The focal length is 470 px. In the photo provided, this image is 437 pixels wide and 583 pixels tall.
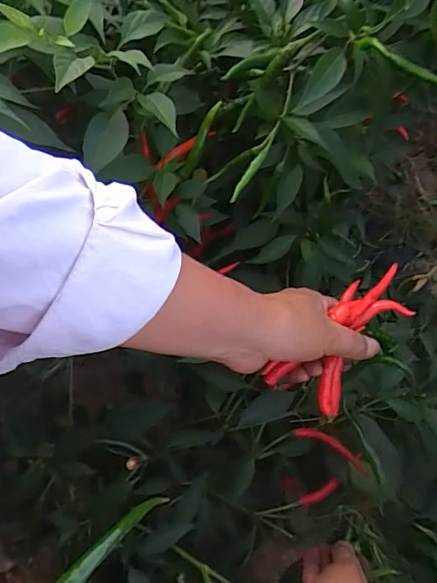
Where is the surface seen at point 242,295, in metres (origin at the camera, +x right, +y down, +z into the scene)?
(0.015, 0.002, 0.299)

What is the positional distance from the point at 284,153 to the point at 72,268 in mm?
230

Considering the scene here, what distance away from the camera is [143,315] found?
25.9cm

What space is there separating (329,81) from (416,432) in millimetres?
436

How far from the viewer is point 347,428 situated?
0.535 meters

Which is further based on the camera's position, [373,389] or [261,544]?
[261,544]

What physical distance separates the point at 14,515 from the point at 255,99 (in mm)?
447

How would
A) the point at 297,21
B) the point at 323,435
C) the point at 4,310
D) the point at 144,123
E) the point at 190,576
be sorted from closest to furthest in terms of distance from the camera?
the point at 4,310 < the point at 297,21 < the point at 144,123 < the point at 190,576 < the point at 323,435

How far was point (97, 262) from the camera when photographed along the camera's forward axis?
0.765ft

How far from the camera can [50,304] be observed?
23.3cm

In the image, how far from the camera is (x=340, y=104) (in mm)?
378

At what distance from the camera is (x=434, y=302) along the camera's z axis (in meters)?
0.716

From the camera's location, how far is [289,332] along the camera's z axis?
12.54 inches

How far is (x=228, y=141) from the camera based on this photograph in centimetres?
49.6

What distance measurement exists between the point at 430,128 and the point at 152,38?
60.3cm

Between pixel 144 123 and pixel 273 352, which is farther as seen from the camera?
pixel 144 123

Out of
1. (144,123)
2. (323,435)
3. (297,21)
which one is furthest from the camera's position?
(323,435)

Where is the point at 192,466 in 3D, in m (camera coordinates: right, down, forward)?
(-0.029, 0.191, 0.524)

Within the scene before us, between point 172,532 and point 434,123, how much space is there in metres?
0.735

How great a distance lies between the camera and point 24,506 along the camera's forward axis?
17.86 inches

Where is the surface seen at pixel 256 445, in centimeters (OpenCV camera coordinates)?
(4.0, 16.3, 51.1)

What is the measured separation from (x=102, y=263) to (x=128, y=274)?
16mm

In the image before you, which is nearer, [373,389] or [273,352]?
[273,352]
